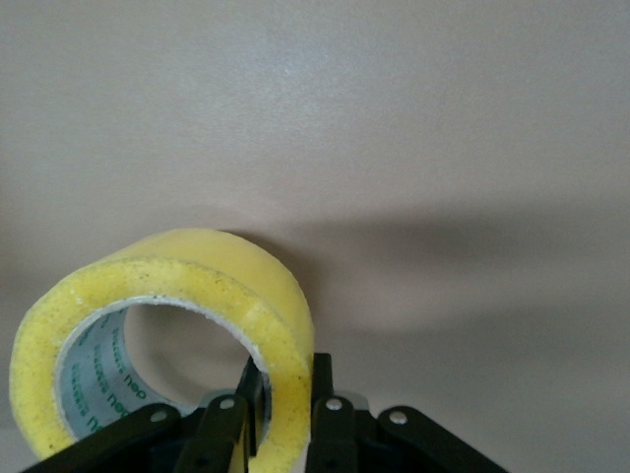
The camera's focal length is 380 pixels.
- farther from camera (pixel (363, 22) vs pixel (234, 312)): Pixel (363, 22)
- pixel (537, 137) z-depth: 0.173 meters
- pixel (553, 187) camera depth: 0.175 meters
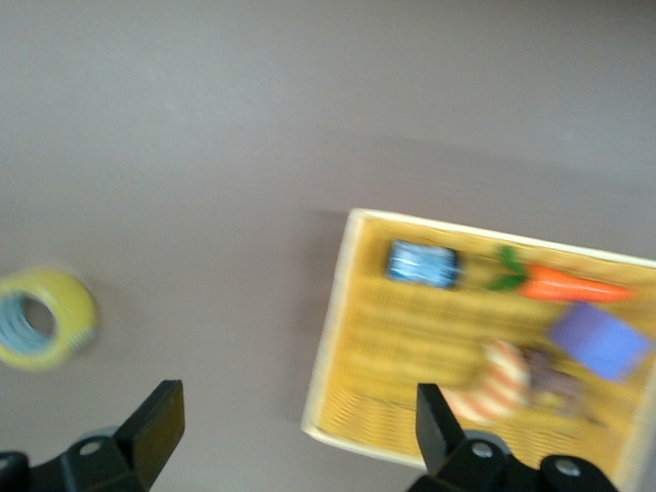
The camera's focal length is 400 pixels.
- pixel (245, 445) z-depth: 0.540 meters
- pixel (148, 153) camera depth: 0.474 meters
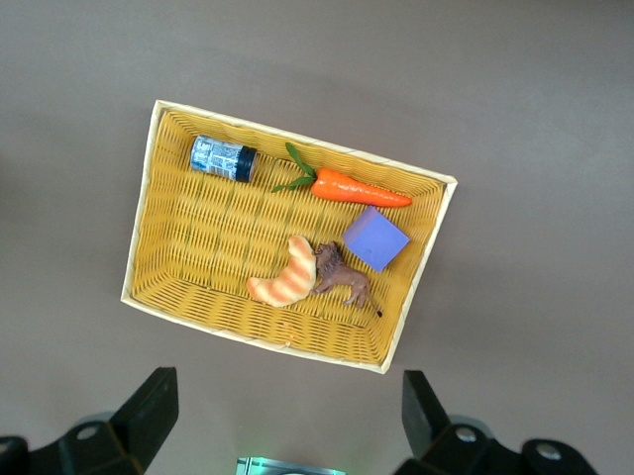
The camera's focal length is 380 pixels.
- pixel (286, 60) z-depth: 0.513 meters
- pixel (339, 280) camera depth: 0.549 meters
